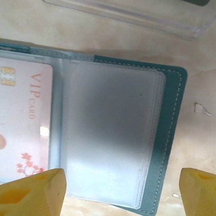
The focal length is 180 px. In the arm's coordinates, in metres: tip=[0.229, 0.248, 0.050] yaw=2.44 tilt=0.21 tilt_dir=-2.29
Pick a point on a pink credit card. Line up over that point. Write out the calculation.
Pink credit card: pixel (14, 121)
Spot straight below the gripper: (122, 156)
Gap right in the image ≈ -0.073 m
Gap up in the image ≈ 0.021 m
Image right, in the arm's axes = (cos(yaw), sin(yaw)) = (cos(2.44), sin(2.44)) = (-0.764, 0.645)
Image up, in the arm's axes = (-sin(yaw), cos(yaw)) = (-0.645, -0.764)
Move = gap right × image right + gap up × image up = -0.073 × (-0.764, 0.645) + 0.021 × (-0.645, -0.764) = (0.042, -0.063) m
New position = tip + move = (0.229, 0.248) + (0.042, -0.063) = (0.271, 0.185) m
Length of the move = √(0.042² + (-0.063)²) = 0.076 m
Lined up to begin with (within 0.02 m)? 0.076 ≥ 0.02, so no
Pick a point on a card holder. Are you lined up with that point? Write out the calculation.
Card holder: pixel (169, 135)
Spot straight below the gripper: (122, 156)
Gap right in the image ≈ 0.030 m
Gap up in the image ≈ 0.014 m
Image right, in the arm's axes = (cos(yaw), sin(yaw)) = (cos(2.44), sin(2.44)) = (-0.764, 0.645)
Image up, in the arm's axes = (-sin(yaw), cos(yaw)) = (-0.645, -0.764)
Move = gap right × image right + gap up × image up = 0.030 × (-0.764, 0.645) + 0.014 × (-0.645, -0.764) = (-0.032, 0.009) m
New position = tip + move = (0.229, 0.248) + (-0.032, 0.009) = (0.197, 0.257) m
Length of the move = √((-0.032)² + 0.009²) = 0.033 m
Lined up (within 0.02 m)? 0.033 ≥ 0.02, so no
